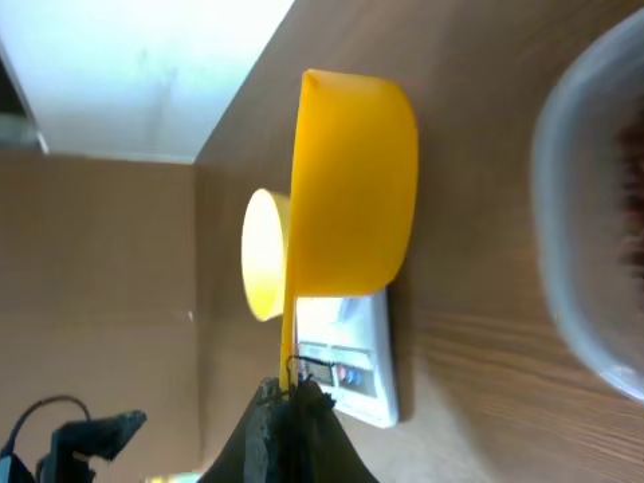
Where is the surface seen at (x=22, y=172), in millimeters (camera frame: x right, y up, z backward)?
(-728, 168, -1005)

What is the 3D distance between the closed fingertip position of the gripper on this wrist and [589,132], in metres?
0.14

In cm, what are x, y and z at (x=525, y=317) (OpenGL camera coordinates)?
(11.4, -4.3, -25.1)

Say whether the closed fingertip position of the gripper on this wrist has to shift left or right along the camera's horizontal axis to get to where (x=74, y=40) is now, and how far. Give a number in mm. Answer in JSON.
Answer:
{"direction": "left", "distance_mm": 361}

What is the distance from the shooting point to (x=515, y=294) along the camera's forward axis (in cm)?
25.6

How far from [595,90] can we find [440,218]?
6.70 inches

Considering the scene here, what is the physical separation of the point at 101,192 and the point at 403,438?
1.00 meters

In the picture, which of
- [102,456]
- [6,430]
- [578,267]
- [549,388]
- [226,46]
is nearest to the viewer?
[578,267]

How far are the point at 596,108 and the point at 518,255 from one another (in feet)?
0.39

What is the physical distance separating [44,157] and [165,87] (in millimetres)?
485

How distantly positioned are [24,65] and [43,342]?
25.11 inches

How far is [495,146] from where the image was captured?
0.27 meters

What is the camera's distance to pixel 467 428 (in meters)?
0.29

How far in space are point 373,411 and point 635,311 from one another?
24.3cm

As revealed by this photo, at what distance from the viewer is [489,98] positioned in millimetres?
277

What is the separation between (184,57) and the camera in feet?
2.22

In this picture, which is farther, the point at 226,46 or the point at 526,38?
the point at 226,46

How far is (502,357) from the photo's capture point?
26.4cm

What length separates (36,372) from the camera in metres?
0.97

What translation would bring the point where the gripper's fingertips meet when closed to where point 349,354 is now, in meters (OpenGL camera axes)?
(0.029, -0.064, -0.289)

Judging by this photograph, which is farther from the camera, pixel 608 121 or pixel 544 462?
pixel 544 462

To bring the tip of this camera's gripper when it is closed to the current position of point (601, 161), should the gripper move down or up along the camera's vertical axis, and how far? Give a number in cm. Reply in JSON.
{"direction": "up", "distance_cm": 6.3}

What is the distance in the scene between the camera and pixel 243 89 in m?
0.77

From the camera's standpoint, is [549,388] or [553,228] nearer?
[553,228]

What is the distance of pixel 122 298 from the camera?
42.11 inches

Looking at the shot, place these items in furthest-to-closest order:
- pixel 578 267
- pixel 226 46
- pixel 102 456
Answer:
pixel 226 46 → pixel 102 456 → pixel 578 267

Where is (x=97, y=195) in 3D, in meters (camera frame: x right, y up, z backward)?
(-0.573, 0.118, -1.072)
